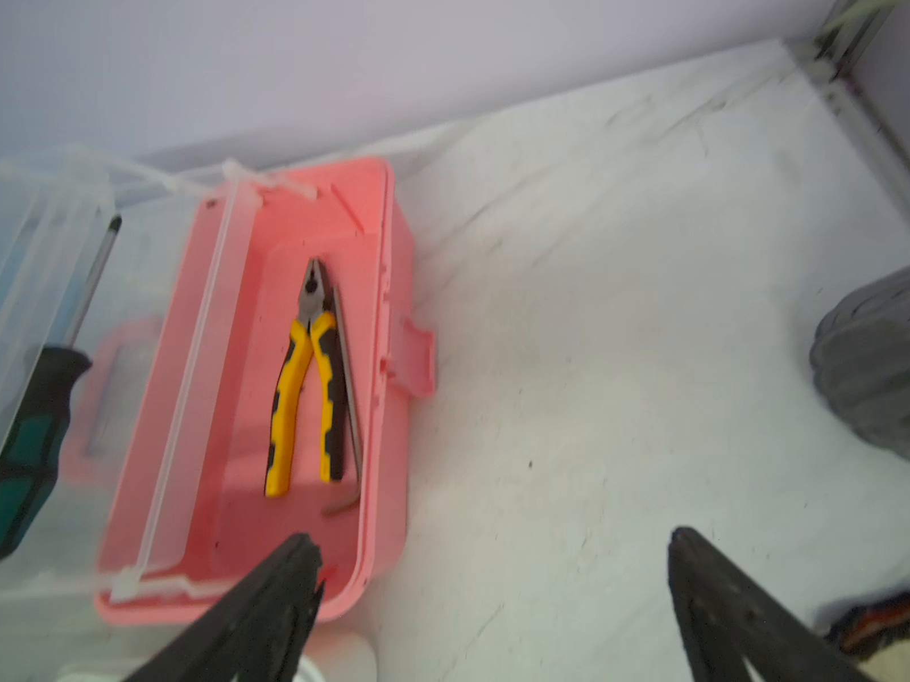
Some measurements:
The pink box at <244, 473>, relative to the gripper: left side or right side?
Going by the photo, left.
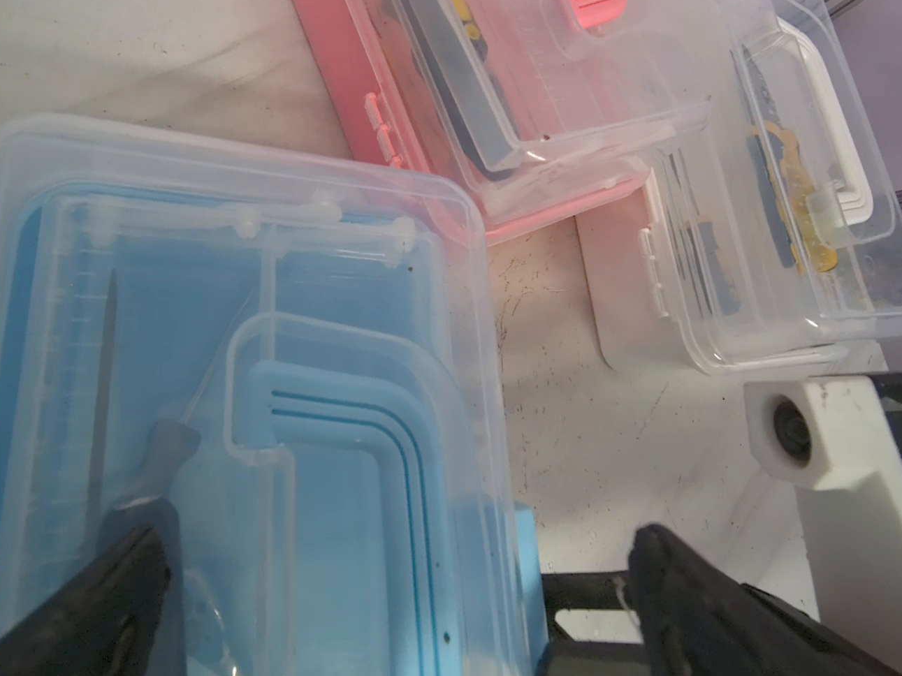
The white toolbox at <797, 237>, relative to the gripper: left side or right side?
Going by the photo, right.
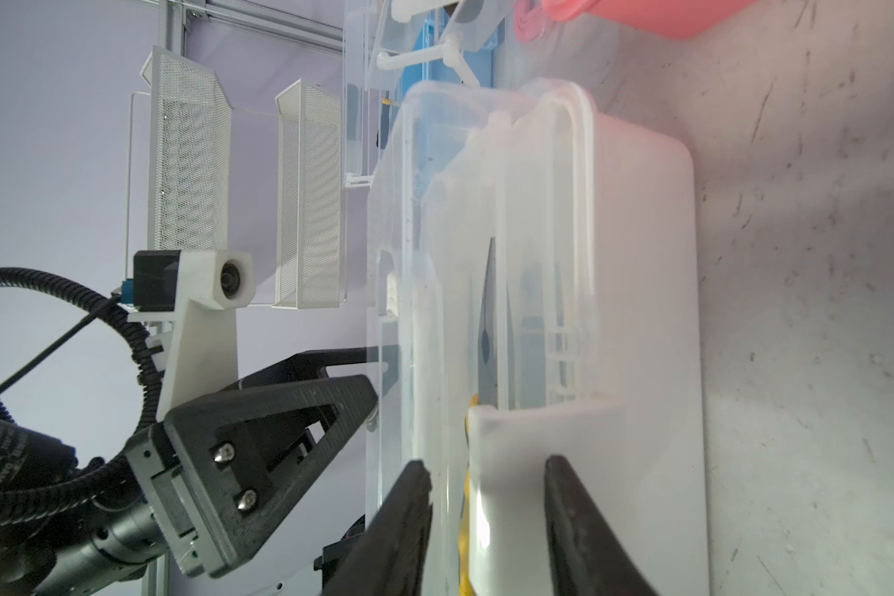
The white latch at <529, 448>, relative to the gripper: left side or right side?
Going by the photo, right.
